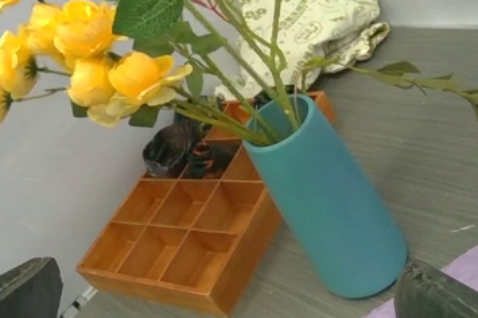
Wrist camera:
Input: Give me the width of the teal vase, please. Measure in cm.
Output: 8.4 cm
